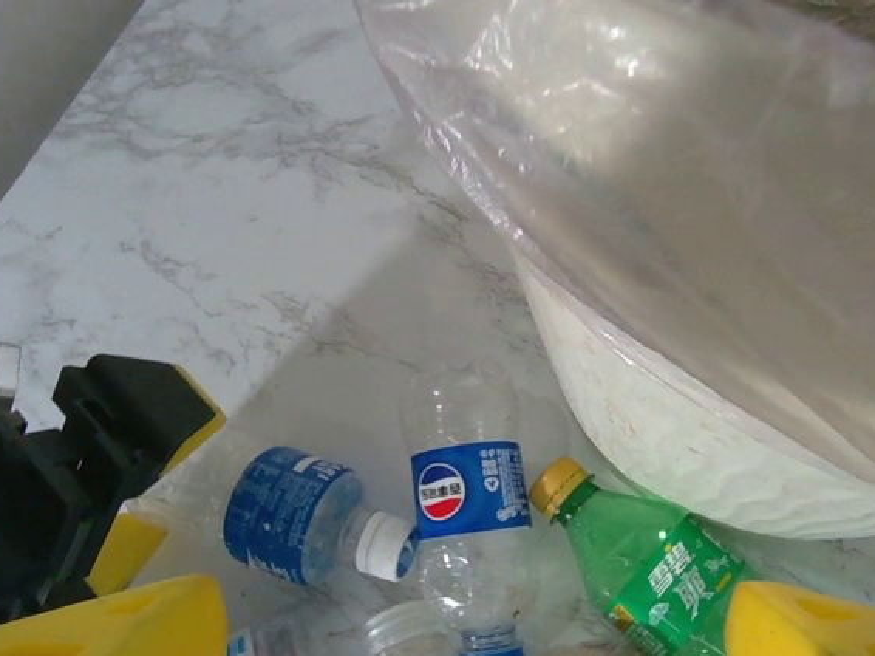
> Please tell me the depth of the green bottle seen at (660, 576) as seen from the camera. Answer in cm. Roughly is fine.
25 cm.
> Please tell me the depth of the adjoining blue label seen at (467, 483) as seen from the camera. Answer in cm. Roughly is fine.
28 cm.
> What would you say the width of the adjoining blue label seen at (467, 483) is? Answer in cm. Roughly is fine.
5 cm.
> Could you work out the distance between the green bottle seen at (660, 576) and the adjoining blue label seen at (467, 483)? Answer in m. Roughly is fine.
0.09 m.
